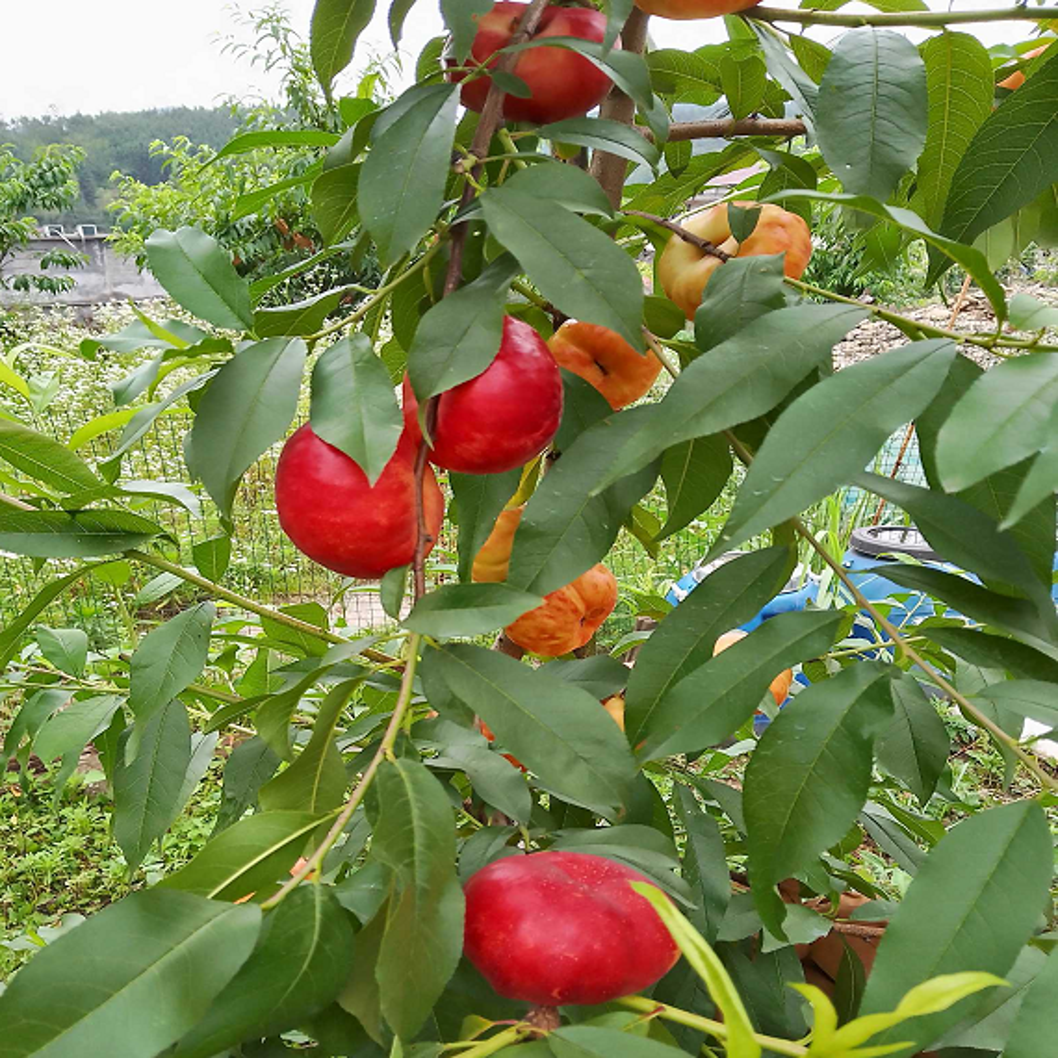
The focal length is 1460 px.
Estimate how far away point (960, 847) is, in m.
0.47
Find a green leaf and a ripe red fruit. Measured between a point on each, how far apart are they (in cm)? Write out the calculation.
Green leaf: at (416, 893), depth ≈ 46.6 cm
Ripe red fruit: at (563, 928), depth ≈ 49.1 cm
Gap in the image plane ≈ 5.1 cm
Depth gap = 49.1 − 46.6 = 2.5 cm
Straight-line distance = √(gap in the image plane² + depth gap²) = √(5.1² + 2.5²) = 5.7 cm
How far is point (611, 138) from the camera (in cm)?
60.8
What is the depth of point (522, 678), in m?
0.52
